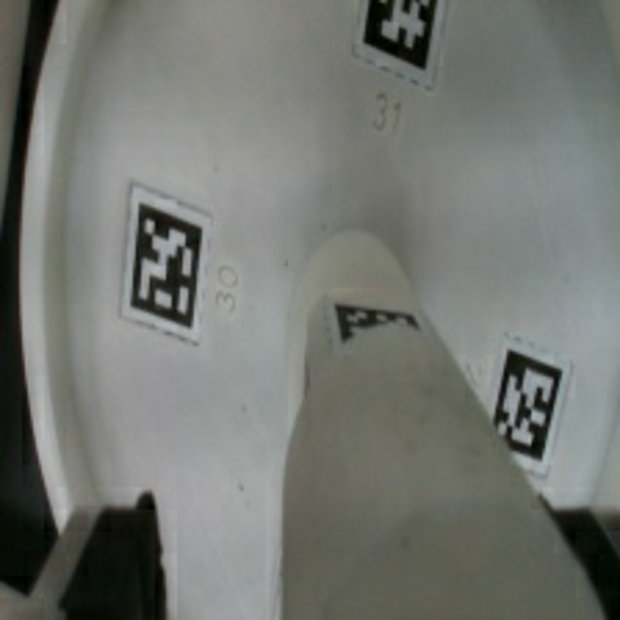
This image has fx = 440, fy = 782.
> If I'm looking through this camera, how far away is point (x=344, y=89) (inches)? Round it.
Estimated at 5 inches.
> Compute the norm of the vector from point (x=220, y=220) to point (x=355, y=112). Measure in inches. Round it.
Close to 2 inches.
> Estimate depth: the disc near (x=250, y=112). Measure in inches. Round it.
Looks like 5 inches.
